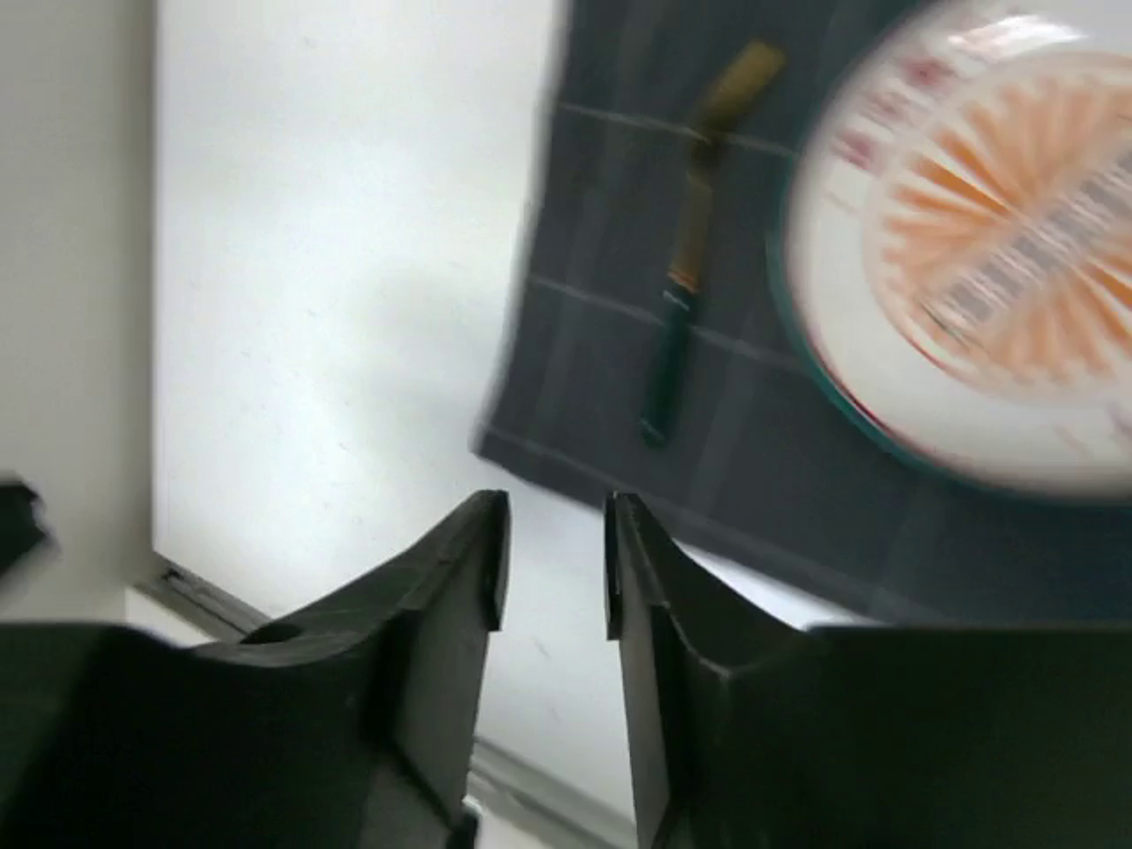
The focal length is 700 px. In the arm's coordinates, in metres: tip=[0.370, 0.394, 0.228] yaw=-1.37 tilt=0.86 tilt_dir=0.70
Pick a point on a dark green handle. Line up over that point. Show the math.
Dark green handle: at (665, 381)
Going straight down, the gripper lands at: (784, 407)
Offset right in the image ≈ -0.058 m
Offset up in the image ≈ 0.010 m
Image right, in the arm's axes = (cos(yaw), sin(yaw)) = (cos(-1.37), sin(-1.37)) = (0.199, -0.980)
Image up, in the arm's axes = (-sin(yaw), cos(yaw)) = (0.980, 0.199)
Move = offset right × image right + offset up × image up = -0.058 × (0.199, -0.980) + 0.010 × (0.980, 0.199) = (-0.002, 0.059) m
New position = tip + move = (0.370, 0.394) + (-0.002, 0.059) = (0.368, 0.453) m
Distance to move = √((-0.002)² + 0.059²) = 0.059 m
Lined up to begin with (within 0.02 m)? 0.059 ≥ 0.02, so no
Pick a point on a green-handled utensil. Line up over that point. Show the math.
Green-handled utensil: at (756, 66)
Going straight down, the gripper lands at: (784, 407)
Offset right in the image ≈ -0.017 m
Offset up in the image ≈ 0.152 m
Image right, in the arm's axes = (cos(yaw), sin(yaw)) = (cos(-1.37), sin(-1.37)) = (0.199, -0.980)
Image up, in the arm's axes = (-sin(yaw), cos(yaw)) = (0.980, 0.199)
Move = offset right × image right + offset up × image up = -0.017 × (0.199, -0.980) + 0.152 × (0.980, 0.199) = (0.146, 0.047) m
New position = tip + move = (0.370, 0.394) + (0.146, 0.047) = (0.516, 0.441) m
Distance to move = √(0.146² + 0.047²) = 0.153 m
Lined up to begin with (within 0.02 m)? 0.153 ≥ 0.02, so no
